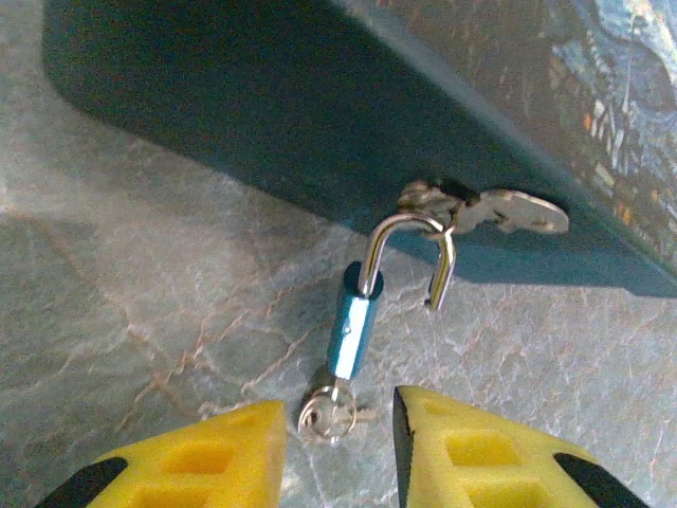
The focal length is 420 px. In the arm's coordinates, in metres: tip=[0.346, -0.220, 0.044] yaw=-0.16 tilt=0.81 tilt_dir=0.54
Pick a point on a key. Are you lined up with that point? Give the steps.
Key: at (329, 414)
Going straight down, the gripper lands at: (269, 381)
Gap right in the picture ≈ 0.021 m
Gap up in the picture ≈ -0.014 m
Picture right, in the arm's axes = (cos(yaw), sin(yaw)) = (cos(-0.16), sin(-0.16)) = (0.987, -0.159)
Picture up, in the arm's axes = (-sin(yaw), cos(yaw)) = (0.159, 0.987)
Move = gap right × picture right + gap up × picture up = 0.021 × (0.987, -0.159) + (-0.014) × (0.159, 0.987) = (0.019, -0.017) m
New position = tip + move = (0.346, -0.220) + (0.019, -0.017) = (0.365, -0.237) m
Length of the move = √(0.019² + (-0.017)²) = 0.025 m
Lined up (within 0.02 m)? 0.025 ≥ 0.02, so no
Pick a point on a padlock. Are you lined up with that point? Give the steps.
Padlock: at (349, 329)
Going straight down, the gripper lands at: (269, 381)
Gap right in the picture ≈ 0.014 m
Gap up in the picture ≈ 0.015 m
Picture right, in the arm's axes = (cos(yaw), sin(yaw)) = (cos(-0.16), sin(-0.16)) = (0.987, -0.159)
Picture up, in the arm's axes = (-sin(yaw), cos(yaw)) = (0.159, 0.987)
Move = gap right × picture right + gap up × picture up = 0.014 × (0.987, -0.159) + 0.015 × (0.159, 0.987) = (0.016, 0.013) m
New position = tip + move = (0.346, -0.220) + (0.016, 0.013) = (0.362, -0.207) m
Length of the move = √(0.016² + 0.013²) = 0.021 m
Lined up (within 0.02 m)? 0.021 ≥ 0.02, so no
